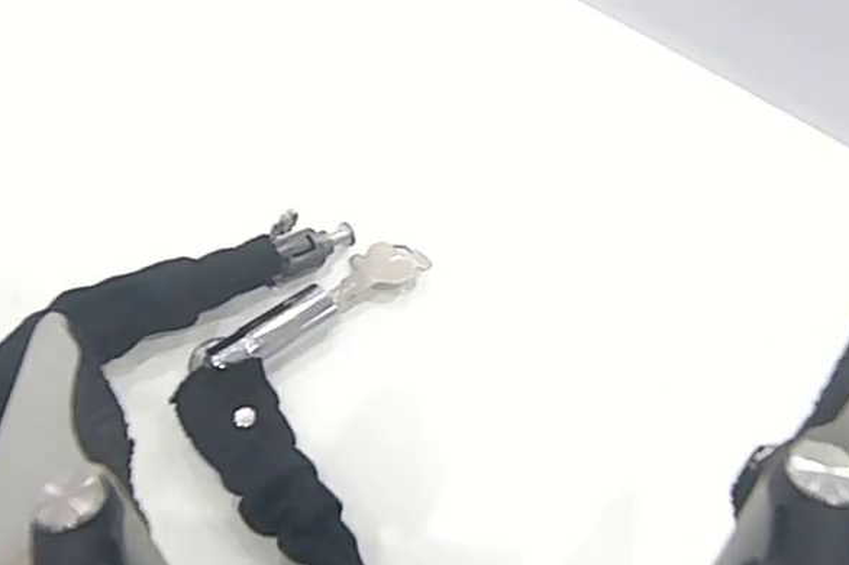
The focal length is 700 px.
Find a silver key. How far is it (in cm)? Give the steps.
Pixel: (383, 267)
Opposite edges: (340, 283), (424, 255)
Size in pixels = √((424 - 340)² + (283 - 255)²) = 89 px
Physical size ≈ 3.8 cm
Distance = focal length × physical size / size in pixels = 700 × 3.8 / 89 = 29.9 cm
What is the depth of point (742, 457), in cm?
31.0
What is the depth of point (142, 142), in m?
0.287
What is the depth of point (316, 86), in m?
0.325
